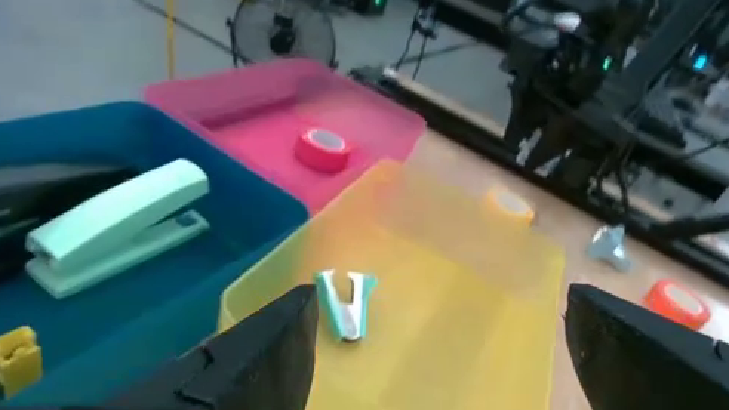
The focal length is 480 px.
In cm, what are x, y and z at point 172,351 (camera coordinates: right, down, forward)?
(-11.0, 8.5, 28.1)

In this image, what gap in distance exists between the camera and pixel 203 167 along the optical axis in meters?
0.386

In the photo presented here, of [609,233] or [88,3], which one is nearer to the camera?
[609,233]

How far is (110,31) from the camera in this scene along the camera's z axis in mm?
2689

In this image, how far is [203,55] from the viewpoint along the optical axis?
9.216 feet

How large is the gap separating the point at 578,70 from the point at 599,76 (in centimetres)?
2.1

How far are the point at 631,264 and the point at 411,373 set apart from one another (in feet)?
1.247

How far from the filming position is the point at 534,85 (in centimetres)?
52.3

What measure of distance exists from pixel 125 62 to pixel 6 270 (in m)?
2.438

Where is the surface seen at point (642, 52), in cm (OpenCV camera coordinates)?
(36.1, -19.8, 60.3)

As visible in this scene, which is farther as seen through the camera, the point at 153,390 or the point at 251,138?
the point at 251,138

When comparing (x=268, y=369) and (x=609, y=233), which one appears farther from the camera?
(x=609, y=233)

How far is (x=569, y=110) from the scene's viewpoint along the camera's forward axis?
51.1 centimetres

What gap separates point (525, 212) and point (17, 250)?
47.1cm

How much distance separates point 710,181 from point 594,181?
396 millimetres

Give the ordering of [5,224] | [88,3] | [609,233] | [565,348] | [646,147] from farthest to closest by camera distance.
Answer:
[88,3]
[646,147]
[609,233]
[565,348]
[5,224]

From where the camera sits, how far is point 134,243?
344 mm

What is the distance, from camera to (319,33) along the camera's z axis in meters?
2.759

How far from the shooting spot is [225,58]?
2872 millimetres

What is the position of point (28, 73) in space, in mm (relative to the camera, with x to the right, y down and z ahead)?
(-1389, -546, 2074)

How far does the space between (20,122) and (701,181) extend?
104.9 centimetres

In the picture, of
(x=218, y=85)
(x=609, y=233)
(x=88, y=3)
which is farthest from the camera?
(x=88, y=3)

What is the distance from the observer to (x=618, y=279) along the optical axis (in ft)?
1.779
